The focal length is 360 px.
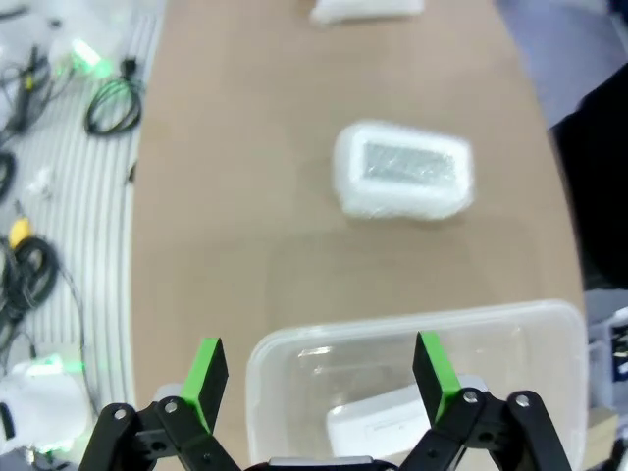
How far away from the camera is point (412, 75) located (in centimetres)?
45.7

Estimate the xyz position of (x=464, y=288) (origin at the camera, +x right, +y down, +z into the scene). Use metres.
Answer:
(0.177, 0.053, 0.394)

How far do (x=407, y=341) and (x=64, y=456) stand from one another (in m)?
0.663

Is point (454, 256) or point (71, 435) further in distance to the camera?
point (71, 435)

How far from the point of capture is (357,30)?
0.480 metres

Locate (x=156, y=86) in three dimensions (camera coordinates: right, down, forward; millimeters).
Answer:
(-249, -248, 490)

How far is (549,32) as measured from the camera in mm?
1516

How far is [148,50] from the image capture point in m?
0.676

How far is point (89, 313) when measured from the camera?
0.562 meters

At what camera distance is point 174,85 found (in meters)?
0.487

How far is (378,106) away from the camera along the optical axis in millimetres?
450

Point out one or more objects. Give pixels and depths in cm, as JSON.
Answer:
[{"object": "tub", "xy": [295, 343], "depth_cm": 31.2}, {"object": "bare clock", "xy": [392, 427], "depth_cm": 29.9}, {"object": "wrapped clock", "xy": [404, 170], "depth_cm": 36.3}]

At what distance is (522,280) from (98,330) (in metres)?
0.678

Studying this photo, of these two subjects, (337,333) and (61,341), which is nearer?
(337,333)

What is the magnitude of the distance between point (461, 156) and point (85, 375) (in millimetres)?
692

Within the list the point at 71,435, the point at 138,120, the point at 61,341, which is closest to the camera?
the point at 71,435

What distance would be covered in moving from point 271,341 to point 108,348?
42.1 centimetres

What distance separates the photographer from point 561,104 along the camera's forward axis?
1428 millimetres
